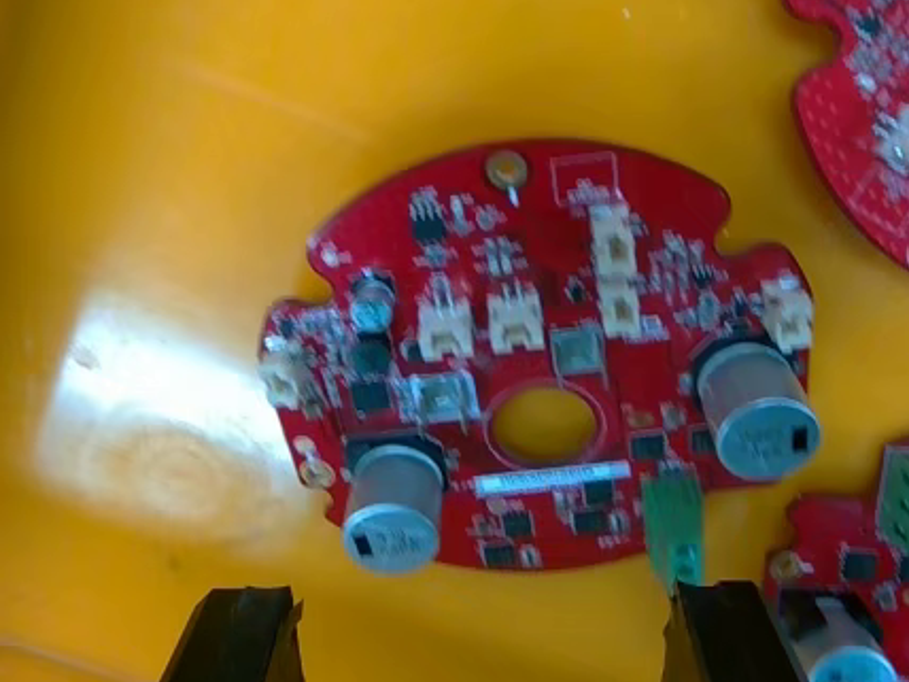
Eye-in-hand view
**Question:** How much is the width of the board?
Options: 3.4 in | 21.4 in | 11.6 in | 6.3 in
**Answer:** 3.4 in

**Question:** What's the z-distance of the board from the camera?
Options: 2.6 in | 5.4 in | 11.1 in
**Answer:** 5.4 in

